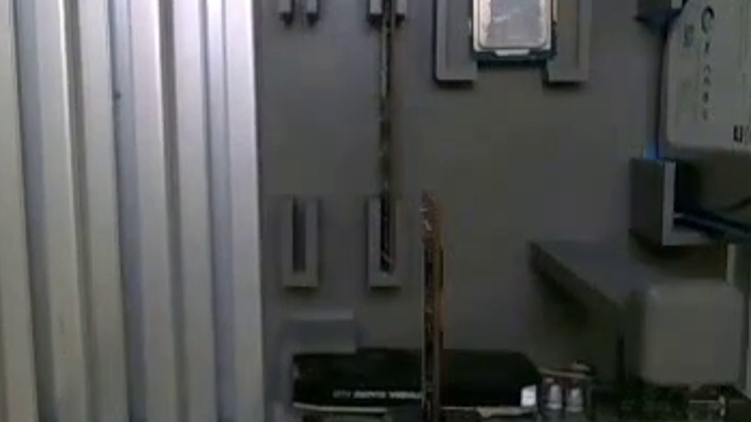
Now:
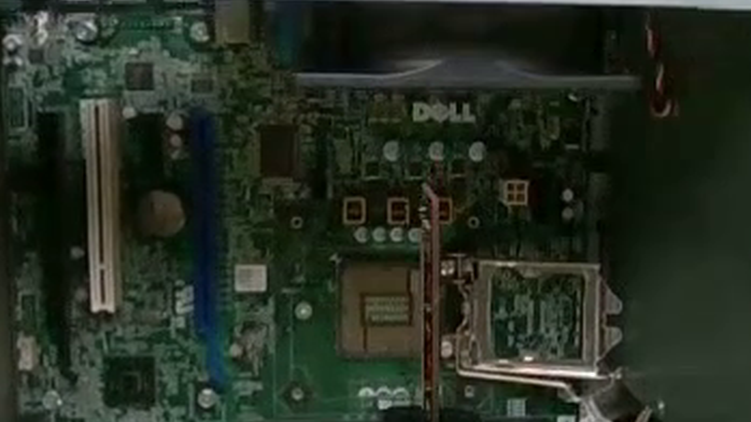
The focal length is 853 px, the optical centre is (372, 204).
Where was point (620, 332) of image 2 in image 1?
out of view
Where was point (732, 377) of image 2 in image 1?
out of view
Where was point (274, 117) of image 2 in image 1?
out of view
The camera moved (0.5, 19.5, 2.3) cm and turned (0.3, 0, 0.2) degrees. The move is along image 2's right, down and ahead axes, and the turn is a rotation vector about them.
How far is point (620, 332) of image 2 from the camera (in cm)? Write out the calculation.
Same point in image 1: out of view, so can't triangulate
Estimated depth ≈ 34.8 cm
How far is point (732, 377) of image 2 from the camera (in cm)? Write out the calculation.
Same point in image 1: out of view, so can't triangulate
Estimated depth ≈ 25.5 cm
